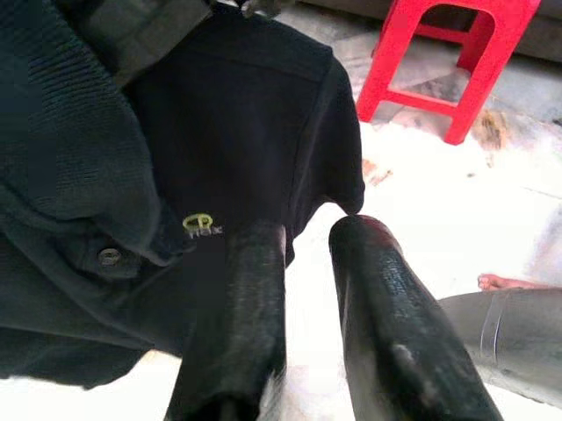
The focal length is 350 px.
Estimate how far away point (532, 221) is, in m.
0.919
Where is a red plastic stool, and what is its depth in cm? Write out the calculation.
Position in the image: (490, 41)
Edge pixels: (381, 37), (498, 76)
Size in the image = √((498 - 381)² + (76 - 37)²) = 123 px
Real size ≈ 28.5 cm
Distance = focal length × real size / size in the image = 350 × 28.5 / 123 = 81.1 cm
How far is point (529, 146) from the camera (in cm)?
101.5
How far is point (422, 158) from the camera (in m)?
0.990
